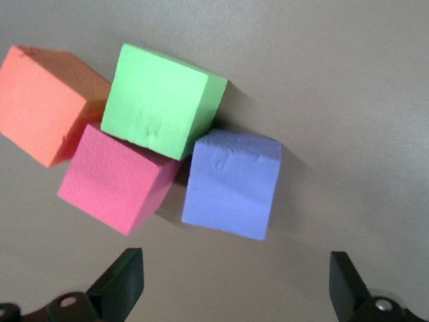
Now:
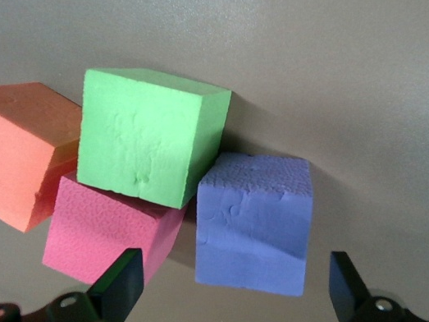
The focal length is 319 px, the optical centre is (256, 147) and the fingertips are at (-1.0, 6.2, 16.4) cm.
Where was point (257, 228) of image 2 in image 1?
[236, 181]
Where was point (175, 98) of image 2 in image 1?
[188, 74]
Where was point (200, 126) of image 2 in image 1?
[203, 98]
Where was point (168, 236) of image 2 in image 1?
[162, 190]
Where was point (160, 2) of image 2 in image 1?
[181, 2]
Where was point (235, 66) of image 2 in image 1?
[233, 60]
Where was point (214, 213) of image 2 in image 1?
[205, 166]
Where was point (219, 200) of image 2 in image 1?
[210, 155]
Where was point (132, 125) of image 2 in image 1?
[152, 90]
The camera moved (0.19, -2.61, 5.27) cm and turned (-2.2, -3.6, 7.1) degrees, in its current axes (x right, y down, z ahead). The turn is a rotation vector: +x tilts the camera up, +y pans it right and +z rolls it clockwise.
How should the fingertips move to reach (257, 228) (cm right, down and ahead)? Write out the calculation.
Match in image 1: (236, 181)
Lens distortion: small
Without the rotation = (236, 181) rotated by (2.2, 3.6, -7.1) degrees = (260, 170)
Disparity in y = 170 - 228 = -58 px
Pixels from centre = 170 - 147 = 23 px
Depth = (focal length * move down - pixels from centre * move ahead) / disparity = (319 * (-2.61) - 23 * 5.27) / (-58) = (-832.59 - 121.21) / (-58) = -953.8 / (-58) = 16.4 cm
Right of the camera = (x - centre x) * depth / focal length = (257 - 256) * 16.4 / 319 = 0.1 cm
Down from the camera = (y - centre y) * depth / focal length = (228 - 147) * 16.4 / 319 = 4.2 cm
From the fingertips = (right, down, depth) - fingertips = (0.1, 4.2, 16.4) - (-1.0, 6.2, 16.4) = (1.1, -2.0, 0.0) cm
Between the fingers? no
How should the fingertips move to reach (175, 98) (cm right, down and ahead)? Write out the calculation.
Match in image 1: (188, 74)
Lens distortion: small
Without the rotation = (188, 74) rotated by (2.2, 3.6, -7.1) degrees = (199, 70)
Disparity in y = 70 - 98 = -28 px
Pixels from centre = 70 - 147 = -77 px
Depth = (focal length * move down - pixels from centre * move ahead) / disparity = (319 * (-2.61) - (-77) * 5.27) / (-28) = (-832.59 - (-405.79)) / (-28) = -426.8 / (-28) = 15.2 cm
Right of the camera = (x - centre x) * depth / focal length = (175 - 256) * 15.2 / 319 = -3.9 cm
Down from the camera = (y - centre y) * depth / focal length = (98 - 147) * 15.2 / 319 = -2.3 cm
From the fingertips = (right, down, depth) - fingertips = (-3.9, -2.3, 15.2) - (-1.0, 6.2, 16.4) = (-2.9, -8.5, -1.2) cm
Between the fingers? no
